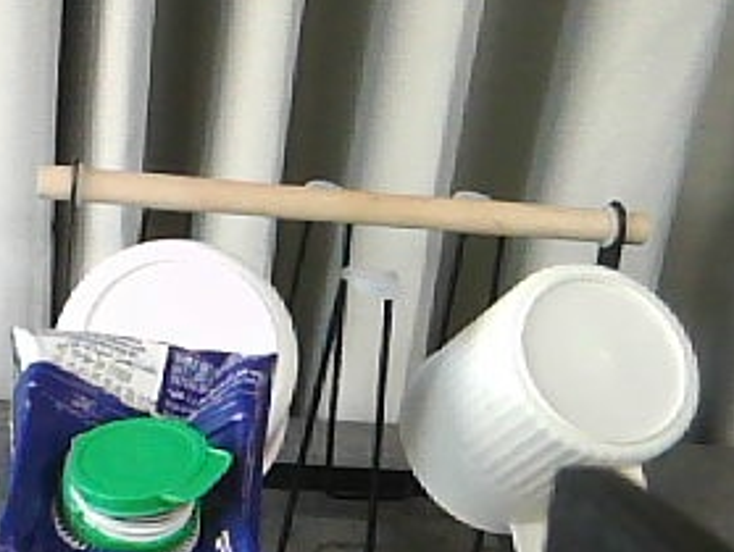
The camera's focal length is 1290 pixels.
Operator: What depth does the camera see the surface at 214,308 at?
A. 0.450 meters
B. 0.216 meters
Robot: A. 0.450 meters
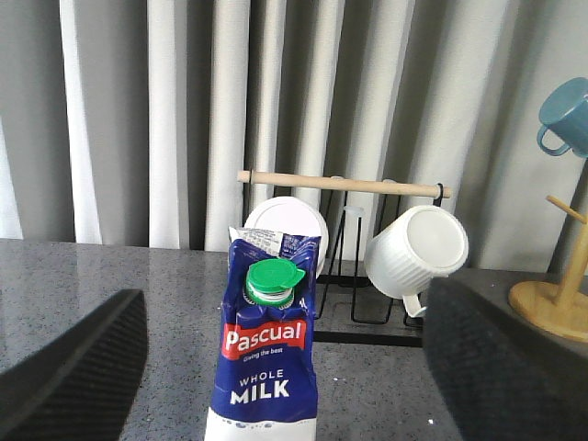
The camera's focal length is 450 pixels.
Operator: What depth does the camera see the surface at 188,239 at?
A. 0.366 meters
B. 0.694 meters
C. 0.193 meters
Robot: B. 0.694 meters
